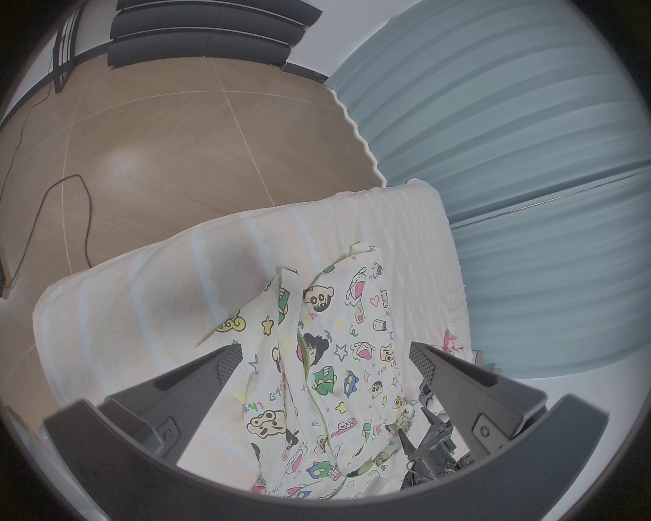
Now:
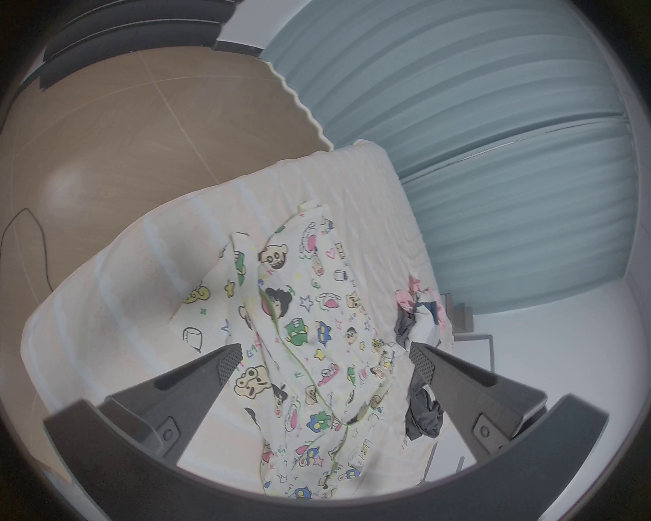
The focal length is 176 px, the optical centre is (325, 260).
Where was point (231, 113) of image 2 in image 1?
[293, 135]
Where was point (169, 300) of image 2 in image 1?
[200, 324]
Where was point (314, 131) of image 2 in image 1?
[370, 164]
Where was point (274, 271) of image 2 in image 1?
[316, 314]
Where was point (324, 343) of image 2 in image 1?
[348, 394]
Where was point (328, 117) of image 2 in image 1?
[385, 152]
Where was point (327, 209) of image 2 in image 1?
[378, 254]
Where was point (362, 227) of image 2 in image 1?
[409, 275]
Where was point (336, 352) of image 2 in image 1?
[357, 404]
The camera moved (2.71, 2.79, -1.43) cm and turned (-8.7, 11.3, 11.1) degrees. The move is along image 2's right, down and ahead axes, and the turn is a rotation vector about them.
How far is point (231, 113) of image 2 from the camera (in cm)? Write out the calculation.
In image 1: (293, 135)
Lens distortion: too large to triangulate
Estimated depth ≈ 70.2 cm
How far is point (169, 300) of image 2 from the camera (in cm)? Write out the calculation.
In image 1: (200, 324)
Lens distortion: too large to triangulate
Estimated depth ≈ 15.4 cm
